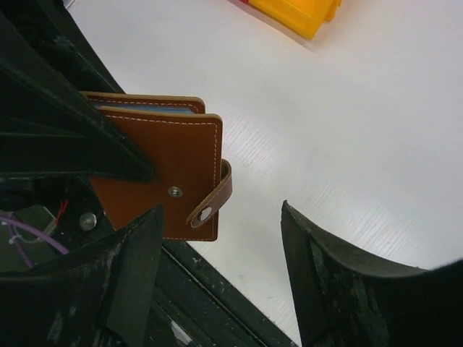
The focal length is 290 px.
the card holder at x=174, y=174 forward offset from the gripper tips along the tool axis: 1.9cm
the card holder at x=174, y=174 horizontal side vs hand: left
the orange bin at x=296, y=14 forward offset from the gripper tips along the tool axis: 36.0cm
the orange bin at x=296, y=14 side relative to gripper (left/right): right
